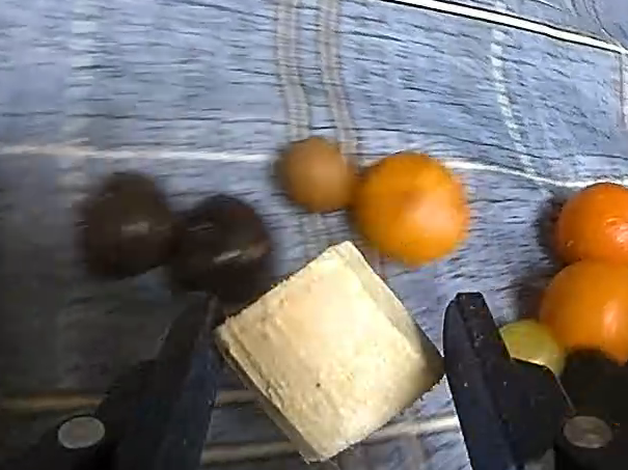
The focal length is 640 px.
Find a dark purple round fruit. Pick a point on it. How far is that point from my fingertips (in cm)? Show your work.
Where the fingertips would meet: at (332, 309), depth: about 13.1 cm
Dark purple round fruit: at (127, 223), depth: about 14.3 cm
Ahead = object depth - fingertip depth = 14.3 - 13.1 = 1.2 cm
Right of the fingertips: about -4.8 cm
Down from the fingertips: about -1.6 cm
Distance = sqrt(ahead^2 + right^2 + down^2) = sqrt(1.2^2 + (-4.8)^2 + (-1.6)^2) = 5.2 cm
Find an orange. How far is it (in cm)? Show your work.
Pixel: (409, 204)
Edges: (370, 167), (452, 249)
Size in pixels = sqrt((452 - 370)^2 + (249 - 167)^2) = 116 px
Actual size: about 3.3 cm
Distance from the camera = focal length * actual size / size in pixels = 640 * 3.3 / 116 = 18.2 cm
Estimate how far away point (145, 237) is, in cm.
14.4
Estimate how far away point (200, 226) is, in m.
0.151
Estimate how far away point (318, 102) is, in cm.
21.1
